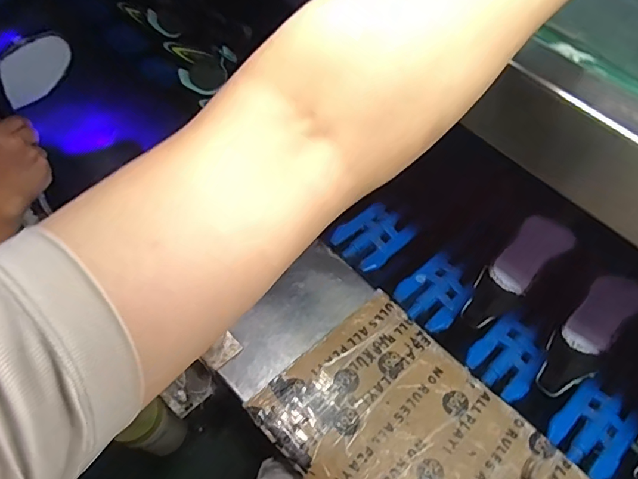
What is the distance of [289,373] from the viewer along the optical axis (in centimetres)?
60.6

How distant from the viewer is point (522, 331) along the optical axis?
66.5 centimetres

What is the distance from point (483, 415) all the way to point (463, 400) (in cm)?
3.0

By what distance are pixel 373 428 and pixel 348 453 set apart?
42 millimetres

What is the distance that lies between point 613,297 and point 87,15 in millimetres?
1111

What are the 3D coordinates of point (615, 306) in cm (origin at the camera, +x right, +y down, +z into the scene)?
(40.7, 9.3, 61.9)

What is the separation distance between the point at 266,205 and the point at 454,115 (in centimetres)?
12.2

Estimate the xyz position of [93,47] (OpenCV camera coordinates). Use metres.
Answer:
(-0.466, -0.395, 1.079)

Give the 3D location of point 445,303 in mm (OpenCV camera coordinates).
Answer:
(191, 98, 692)

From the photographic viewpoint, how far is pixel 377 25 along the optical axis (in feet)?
0.784

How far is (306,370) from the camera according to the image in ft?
1.989

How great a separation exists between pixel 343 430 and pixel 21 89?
0.607 m

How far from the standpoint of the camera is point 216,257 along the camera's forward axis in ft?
0.654

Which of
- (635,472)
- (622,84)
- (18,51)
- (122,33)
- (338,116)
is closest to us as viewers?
(338,116)

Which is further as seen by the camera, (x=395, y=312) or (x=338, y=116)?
(x=395, y=312)

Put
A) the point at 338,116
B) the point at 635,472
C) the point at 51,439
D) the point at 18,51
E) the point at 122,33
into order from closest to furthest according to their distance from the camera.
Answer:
the point at 51,439 < the point at 338,116 < the point at 635,472 < the point at 18,51 < the point at 122,33

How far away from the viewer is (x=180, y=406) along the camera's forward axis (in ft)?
2.106

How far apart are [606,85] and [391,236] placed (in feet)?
1.479

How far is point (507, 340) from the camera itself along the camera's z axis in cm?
65.7

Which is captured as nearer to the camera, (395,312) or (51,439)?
(51,439)

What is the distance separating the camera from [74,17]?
105.0 centimetres

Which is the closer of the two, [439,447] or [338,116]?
[338,116]

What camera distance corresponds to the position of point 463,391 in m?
0.584
